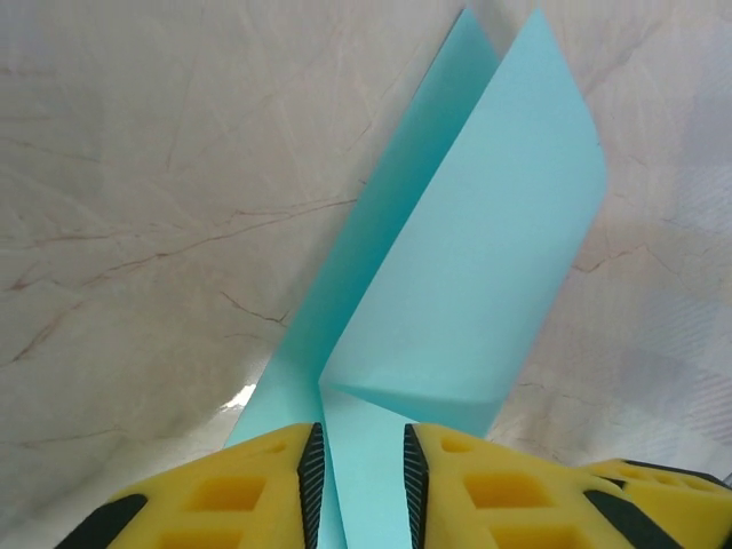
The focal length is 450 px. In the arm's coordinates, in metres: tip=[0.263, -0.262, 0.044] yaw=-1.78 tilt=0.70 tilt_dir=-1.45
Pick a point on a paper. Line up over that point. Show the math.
Paper: at (428, 302)
Going straight down, the gripper lands at: (298, 397)
Gap right in the picture: about 0.044 m
Gap up in the picture: about 0.016 m
Picture right, in the arm's axes = (cos(yaw), sin(yaw)) = (cos(-1.78), sin(-1.78)) = (-0.208, -0.978)
Picture up, in the arm's axes = (-sin(yaw), cos(yaw)) = (0.978, -0.208)
Move = gap right * picture right + gap up * picture up = 0.044 * (-0.208, -0.978) + 0.016 * (0.978, -0.208) = (0.006, -0.046) m
Target = tip + move = (0.263, -0.262) + (0.006, -0.046) = (0.269, -0.308) m
Length of the move = sqrt(0.006^2 + (-0.046)^2) = 0.046 m
Lined up before moving (within 0.02 m)? 0.046 >= 0.02, so no
